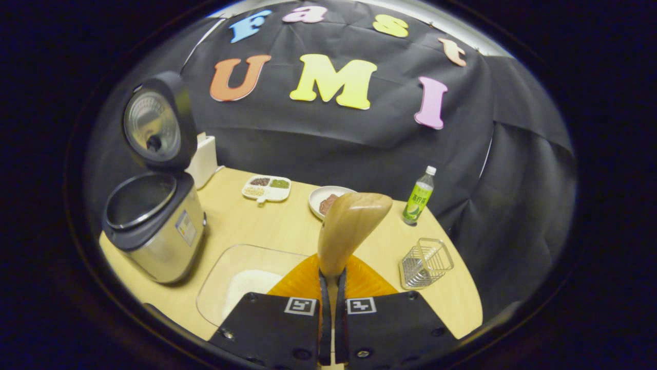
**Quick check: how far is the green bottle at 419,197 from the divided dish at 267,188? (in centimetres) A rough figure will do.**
51 centimetres.

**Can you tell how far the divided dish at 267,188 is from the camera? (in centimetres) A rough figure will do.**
56 centimetres.

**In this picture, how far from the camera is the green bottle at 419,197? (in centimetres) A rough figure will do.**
46 centimetres.

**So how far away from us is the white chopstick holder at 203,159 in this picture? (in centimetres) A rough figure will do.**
44 centimetres.

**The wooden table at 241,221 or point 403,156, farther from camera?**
Point 403,156.

